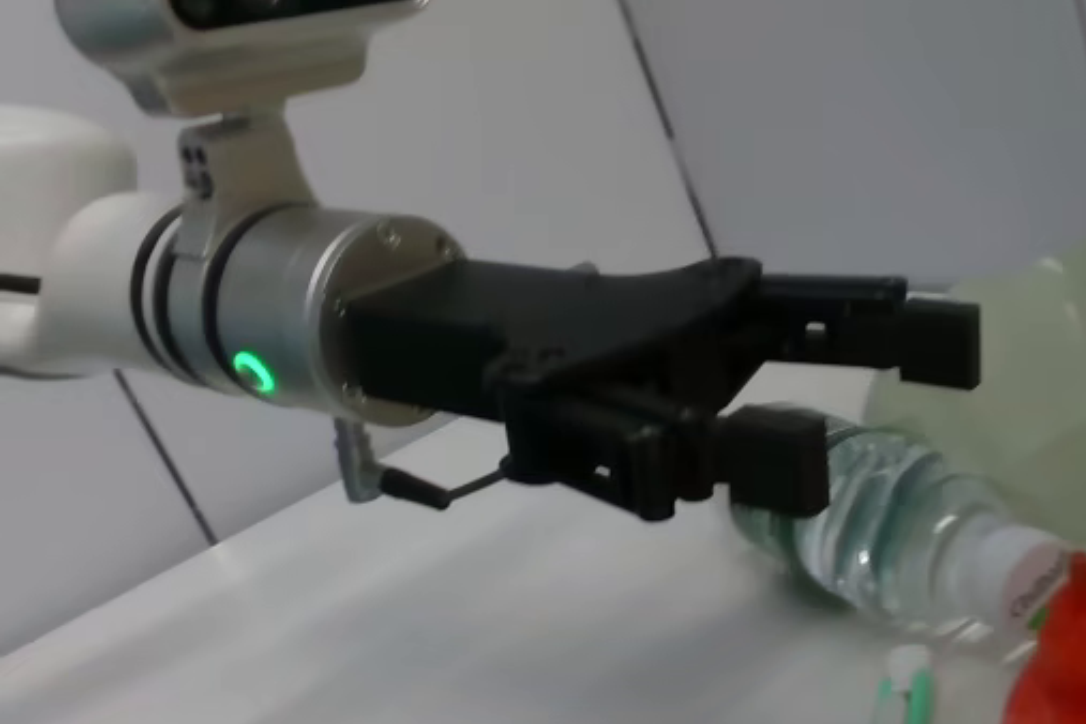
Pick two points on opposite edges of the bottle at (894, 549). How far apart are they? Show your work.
Actual span ≈ 6.3 cm
Endpoints: (858, 613), (946, 461)
Span in the image = √((946 − 858)² + (613 − 461)²) = 176 px
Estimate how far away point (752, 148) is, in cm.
86.4
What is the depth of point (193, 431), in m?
0.830
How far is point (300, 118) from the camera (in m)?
0.819
